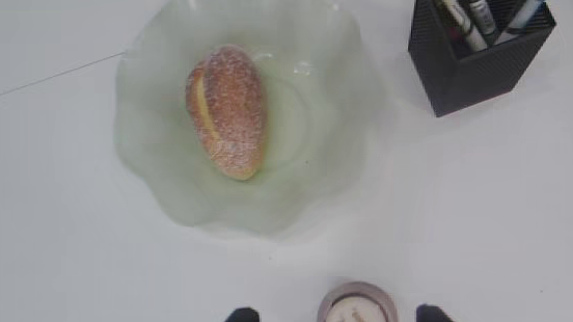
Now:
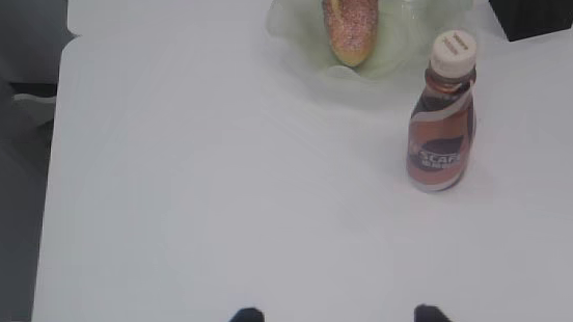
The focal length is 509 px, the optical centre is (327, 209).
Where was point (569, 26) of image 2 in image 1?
[512, 88]
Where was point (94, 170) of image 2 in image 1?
out of view
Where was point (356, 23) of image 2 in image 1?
[236, 140]
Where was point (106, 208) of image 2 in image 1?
out of view
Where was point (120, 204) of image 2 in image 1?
out of view
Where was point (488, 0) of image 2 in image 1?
[407, 49]
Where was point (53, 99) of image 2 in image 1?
out of view
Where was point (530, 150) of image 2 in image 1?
[467, 283]
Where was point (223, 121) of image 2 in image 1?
[89, 269]
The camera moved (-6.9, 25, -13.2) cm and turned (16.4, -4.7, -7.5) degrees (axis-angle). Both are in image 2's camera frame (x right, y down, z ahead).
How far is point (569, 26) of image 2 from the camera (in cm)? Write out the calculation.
Match in image 1: (512, 88)
Lens distortion: small
Corrected for the turn = (512, 88) rotated by (-16.4, 4.7, 7.5) degrees = (562, 262)
Shift in y = 262 − 26 = 236 px
Pixels from centre = 262 − 209 = 53 px
Depth = (focal length × move down − pixels from centre × move ahead) ÷ shift = (509 × 25 − 53 × (-13.2)) ÷ 236 = (12725 − (-699.6)) ÷ 236 = 13424.6 ÷ 236 = 56.9 cm
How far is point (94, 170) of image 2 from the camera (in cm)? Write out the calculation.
Match in image 1: out of view, so can't triangulate
Depth by eye ≈ 54.7 cm
